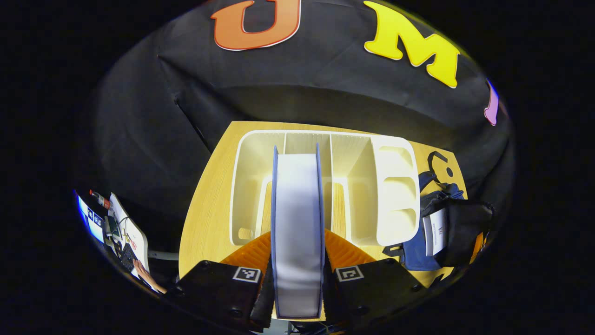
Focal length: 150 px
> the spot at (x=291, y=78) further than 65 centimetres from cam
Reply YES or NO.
NO
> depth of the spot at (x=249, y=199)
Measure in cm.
28.3 centimetres
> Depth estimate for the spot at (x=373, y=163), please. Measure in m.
0.245 metres
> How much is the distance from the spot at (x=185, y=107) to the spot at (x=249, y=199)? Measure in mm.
565 millimetres
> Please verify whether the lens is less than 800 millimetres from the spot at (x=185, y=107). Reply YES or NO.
YES
